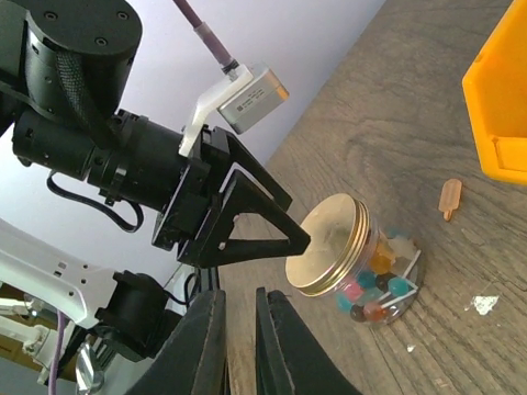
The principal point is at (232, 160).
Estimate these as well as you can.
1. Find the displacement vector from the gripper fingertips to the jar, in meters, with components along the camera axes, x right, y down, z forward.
(0.085, 0.037, 0.200)
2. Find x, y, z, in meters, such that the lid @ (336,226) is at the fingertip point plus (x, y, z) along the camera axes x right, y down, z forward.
(0.076, 0.015, 0.224)
